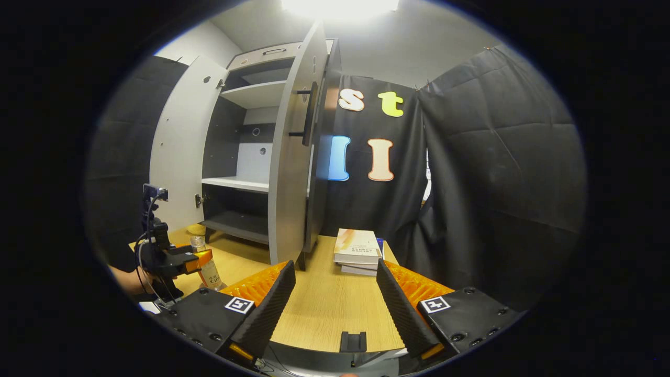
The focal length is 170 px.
How far is the point at (x=361, y=145) from me, looking through this camera?
Answer: Approximately 957 mm.
How far is the point at (x=341, y=84) from me, looking through this camera?
Answer: Approximately 940 mm.
How far is the point at (x=253, y=245) from me, looking through this camera?
Answer: Approximately 703 mm.
How far is the point at (x=366, y=150) from me, looking through this camera?
Answer: Approximately 961 mm.
How far is the point at (x=475, y=218) from me, looking through this camera?
Answer: Approximately 551 mm.
How far is the point at (x=370, y=212) from me, looking through this camera?
Answer: Approximately 986 mm.
